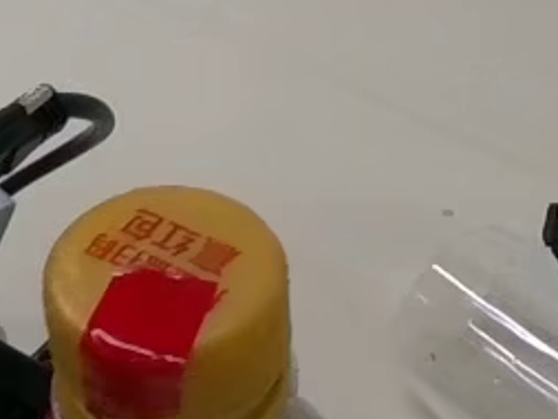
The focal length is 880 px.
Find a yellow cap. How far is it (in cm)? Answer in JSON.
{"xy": [168, 276], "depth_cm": 9.3}
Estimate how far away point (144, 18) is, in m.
0.52
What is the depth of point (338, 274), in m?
0.33
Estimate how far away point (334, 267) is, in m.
0.33
